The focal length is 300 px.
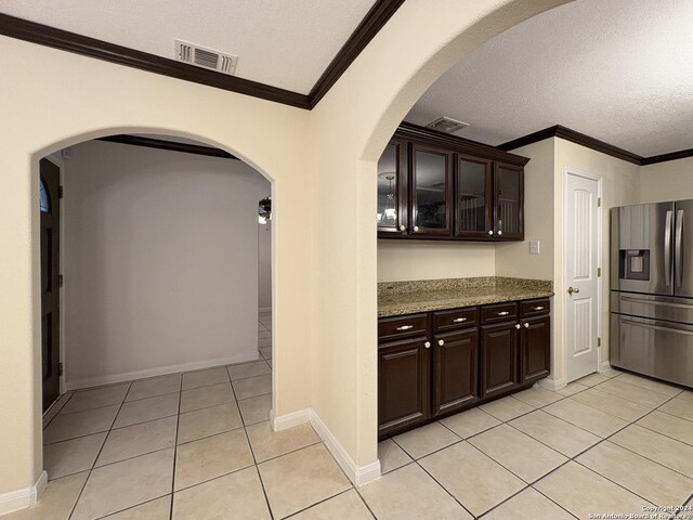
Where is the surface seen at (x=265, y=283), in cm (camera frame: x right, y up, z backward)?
(-186, -54, -702)

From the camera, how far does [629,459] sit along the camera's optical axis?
1.96 m

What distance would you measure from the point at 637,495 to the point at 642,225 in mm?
2739

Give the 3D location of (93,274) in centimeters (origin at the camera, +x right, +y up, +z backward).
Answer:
(-250, -14, -300)

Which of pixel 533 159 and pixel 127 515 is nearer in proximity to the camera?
pixel 127 515

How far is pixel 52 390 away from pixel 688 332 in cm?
591

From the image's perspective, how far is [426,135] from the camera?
2541 millimetres

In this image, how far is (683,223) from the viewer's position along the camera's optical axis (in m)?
2.96

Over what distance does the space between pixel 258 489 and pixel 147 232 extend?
8.97ft

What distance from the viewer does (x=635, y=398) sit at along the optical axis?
2.81m

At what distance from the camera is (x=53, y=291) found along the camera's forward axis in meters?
2.67

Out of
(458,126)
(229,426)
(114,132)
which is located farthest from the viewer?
(458,126)

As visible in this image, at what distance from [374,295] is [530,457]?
59.1 inches

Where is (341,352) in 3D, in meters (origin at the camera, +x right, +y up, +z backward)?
(-0.03, -0.60, -1.98)

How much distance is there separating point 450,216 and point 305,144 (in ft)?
4.61

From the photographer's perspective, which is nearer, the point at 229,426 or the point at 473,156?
the point at 229,426

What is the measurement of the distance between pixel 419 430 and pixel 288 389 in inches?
41.2

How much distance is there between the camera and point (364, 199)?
1.77 meters

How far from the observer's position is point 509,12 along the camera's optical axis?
1.02m

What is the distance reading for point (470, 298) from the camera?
2.63 meters

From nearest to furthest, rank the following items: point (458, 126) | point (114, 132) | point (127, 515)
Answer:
point (127, 515), point (114, 132), point (458, 126)

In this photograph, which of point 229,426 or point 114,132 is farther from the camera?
point 229,426

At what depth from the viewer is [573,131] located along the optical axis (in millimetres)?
2988
